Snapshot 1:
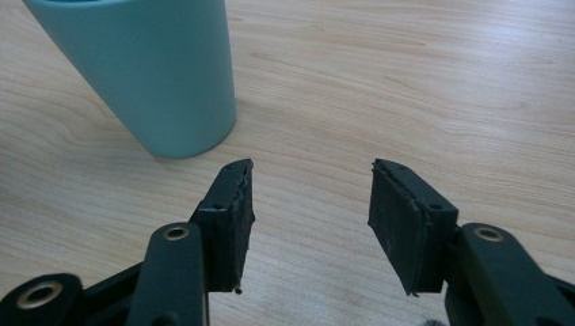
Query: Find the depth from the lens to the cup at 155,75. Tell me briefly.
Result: 0.14 m.
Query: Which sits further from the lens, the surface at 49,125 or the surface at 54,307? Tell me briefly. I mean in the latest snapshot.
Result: The surface at 49,125.
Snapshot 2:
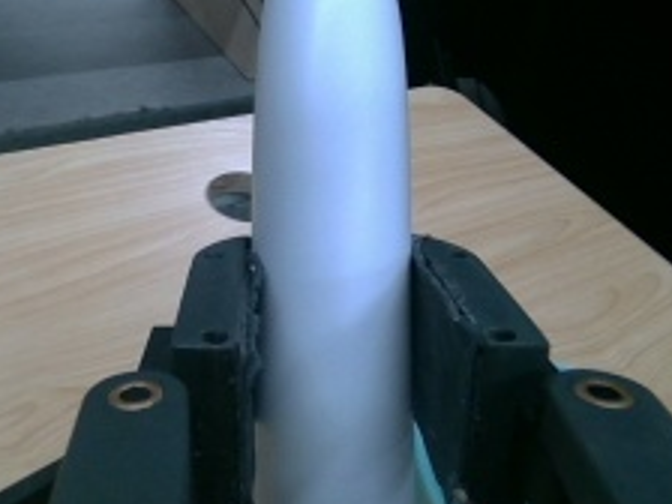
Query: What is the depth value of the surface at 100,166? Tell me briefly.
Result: Depth: 0.40 m.
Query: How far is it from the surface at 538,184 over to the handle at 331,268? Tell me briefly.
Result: It comes to 0.44 m.
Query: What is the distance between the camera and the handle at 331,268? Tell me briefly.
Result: It's about 0.09 m away.
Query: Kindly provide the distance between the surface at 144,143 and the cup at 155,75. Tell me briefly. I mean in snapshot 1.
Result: Just about 0.06 m.
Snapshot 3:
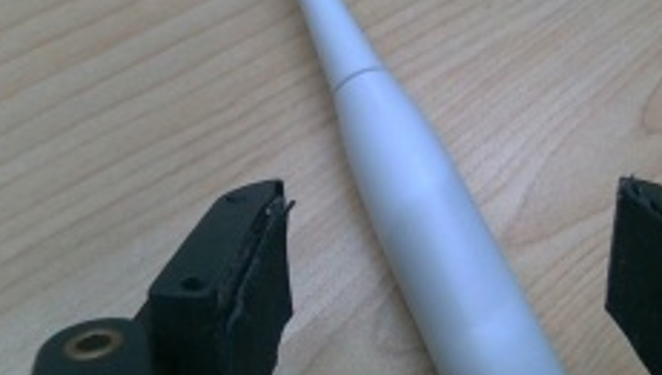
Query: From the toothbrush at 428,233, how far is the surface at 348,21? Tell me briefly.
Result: Roughly 0.07 m.
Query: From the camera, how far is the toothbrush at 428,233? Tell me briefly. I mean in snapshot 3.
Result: It's roughly 0.14 m from the lens.
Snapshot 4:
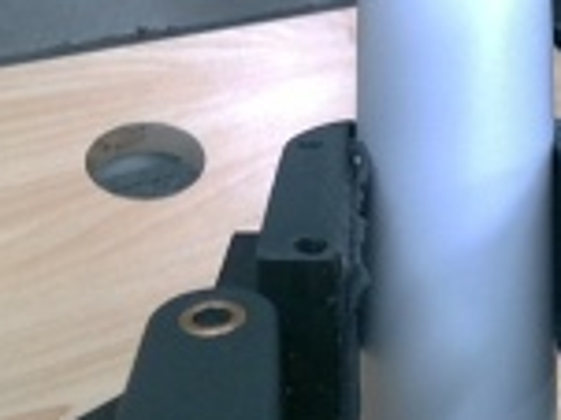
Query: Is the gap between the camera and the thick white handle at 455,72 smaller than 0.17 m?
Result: Yep
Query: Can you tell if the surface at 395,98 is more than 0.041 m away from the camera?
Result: Yep
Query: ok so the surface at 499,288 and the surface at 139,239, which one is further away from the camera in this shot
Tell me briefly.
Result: The farther one is the surface at 139,239.
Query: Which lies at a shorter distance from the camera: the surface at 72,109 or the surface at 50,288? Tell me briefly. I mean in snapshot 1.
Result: The closer one is the surface at 50,288.
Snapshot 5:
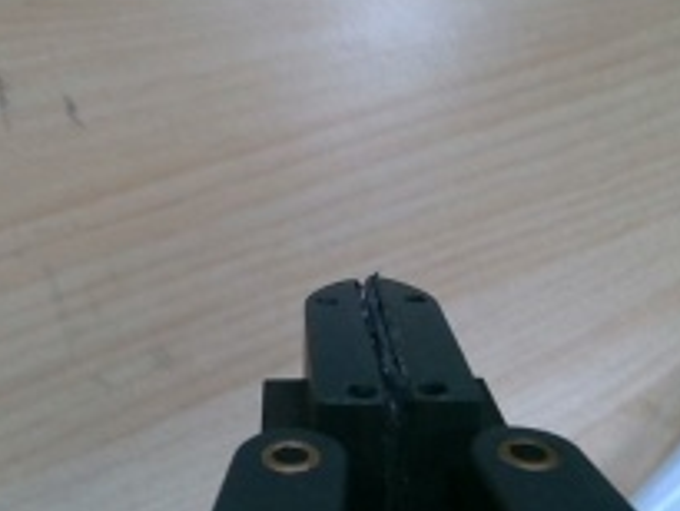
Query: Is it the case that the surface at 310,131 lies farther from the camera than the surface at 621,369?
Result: Yep
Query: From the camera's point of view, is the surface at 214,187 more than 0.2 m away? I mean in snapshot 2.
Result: Yep
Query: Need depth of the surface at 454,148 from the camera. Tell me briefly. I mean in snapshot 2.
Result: 0.51 m from the camera.
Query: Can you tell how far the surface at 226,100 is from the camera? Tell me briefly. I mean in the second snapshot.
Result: Estimated at 1.58 m.
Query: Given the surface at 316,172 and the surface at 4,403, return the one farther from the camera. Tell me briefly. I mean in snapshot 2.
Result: That would be the surface at 4,403.
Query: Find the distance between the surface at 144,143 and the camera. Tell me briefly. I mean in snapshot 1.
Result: Roughly 0.18 m from the viewpoint.
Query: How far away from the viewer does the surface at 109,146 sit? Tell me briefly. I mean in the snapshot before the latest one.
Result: 0.35 m.
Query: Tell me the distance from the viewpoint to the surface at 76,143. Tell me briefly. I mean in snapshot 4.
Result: I'd say 0.35 m.
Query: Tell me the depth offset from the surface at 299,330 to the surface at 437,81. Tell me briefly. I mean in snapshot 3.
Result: Depth difference is 0.03 m.
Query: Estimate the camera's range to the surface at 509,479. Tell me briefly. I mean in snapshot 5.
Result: Estimated at 0.07 m.
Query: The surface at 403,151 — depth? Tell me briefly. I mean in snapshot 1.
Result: Close to 0.19 m.
